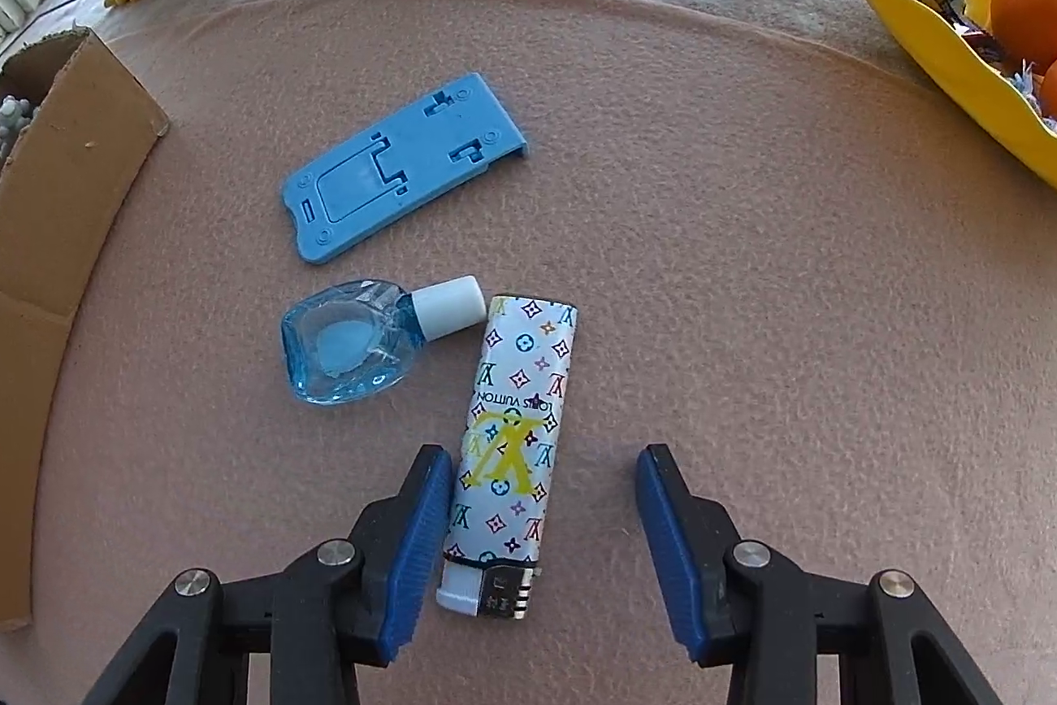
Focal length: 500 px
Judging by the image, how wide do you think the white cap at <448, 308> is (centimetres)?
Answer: 1.8 cm
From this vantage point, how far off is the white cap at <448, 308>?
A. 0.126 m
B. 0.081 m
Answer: A
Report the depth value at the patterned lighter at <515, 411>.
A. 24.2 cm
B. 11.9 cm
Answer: B
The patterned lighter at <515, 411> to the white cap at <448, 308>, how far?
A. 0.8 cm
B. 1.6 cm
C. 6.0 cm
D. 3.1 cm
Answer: D
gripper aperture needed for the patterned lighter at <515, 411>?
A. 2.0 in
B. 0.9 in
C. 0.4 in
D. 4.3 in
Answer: B
